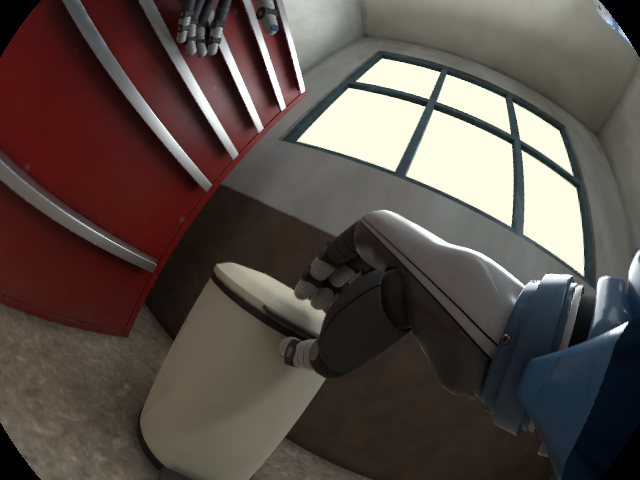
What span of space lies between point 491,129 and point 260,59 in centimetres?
112.3

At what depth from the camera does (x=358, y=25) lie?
1.322m

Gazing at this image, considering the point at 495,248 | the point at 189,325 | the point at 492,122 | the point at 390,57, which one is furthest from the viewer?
the point at 390,57

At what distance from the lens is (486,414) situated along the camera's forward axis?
367mm

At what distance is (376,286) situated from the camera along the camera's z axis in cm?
10.1

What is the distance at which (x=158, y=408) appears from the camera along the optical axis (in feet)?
0.626

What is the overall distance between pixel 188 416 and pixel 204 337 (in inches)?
4.62

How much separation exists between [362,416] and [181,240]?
87.0 cm

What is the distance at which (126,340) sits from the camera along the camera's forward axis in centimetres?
39.7

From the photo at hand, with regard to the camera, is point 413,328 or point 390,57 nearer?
point 413,328

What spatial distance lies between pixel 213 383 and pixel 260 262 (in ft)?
1.598

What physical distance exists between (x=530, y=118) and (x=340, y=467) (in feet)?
6.884

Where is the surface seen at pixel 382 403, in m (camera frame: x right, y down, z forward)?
(0.164, 0.428, 0.455)

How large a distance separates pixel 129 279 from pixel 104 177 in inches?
9.93

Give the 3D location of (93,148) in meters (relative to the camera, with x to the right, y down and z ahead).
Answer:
(-0.399, -0.161, 0.219)

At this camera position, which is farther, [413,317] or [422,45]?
[422,45]

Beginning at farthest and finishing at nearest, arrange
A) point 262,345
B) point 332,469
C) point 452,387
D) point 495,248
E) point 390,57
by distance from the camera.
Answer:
point 390,57, point 495,248, point 332,469, point 262,345, point 452,387

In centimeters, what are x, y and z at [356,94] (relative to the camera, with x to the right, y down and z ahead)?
(21.2, -84.4, 108.5)

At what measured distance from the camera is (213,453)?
0.171 metres

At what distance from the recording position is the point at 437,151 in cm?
83.0

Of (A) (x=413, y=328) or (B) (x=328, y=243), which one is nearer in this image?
(A) (x=413, y=328)

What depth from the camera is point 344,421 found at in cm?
44.8

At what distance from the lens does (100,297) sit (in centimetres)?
31.8
